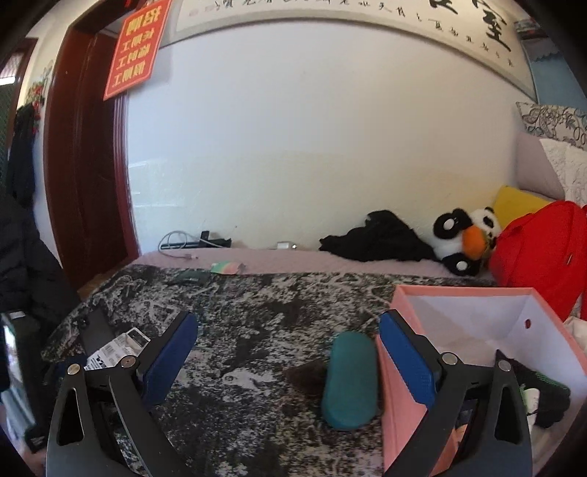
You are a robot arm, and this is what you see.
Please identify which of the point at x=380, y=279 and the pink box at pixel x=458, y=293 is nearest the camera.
the pink box at pixel x=458, y=293

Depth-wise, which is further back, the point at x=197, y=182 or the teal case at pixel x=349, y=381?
the point at x=197, y=182

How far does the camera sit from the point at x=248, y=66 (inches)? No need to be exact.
about 22 in

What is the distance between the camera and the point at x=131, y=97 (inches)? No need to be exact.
about 24 in

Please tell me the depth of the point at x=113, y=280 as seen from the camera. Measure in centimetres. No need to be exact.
about 47 cm

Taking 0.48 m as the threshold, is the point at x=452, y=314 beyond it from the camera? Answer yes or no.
no

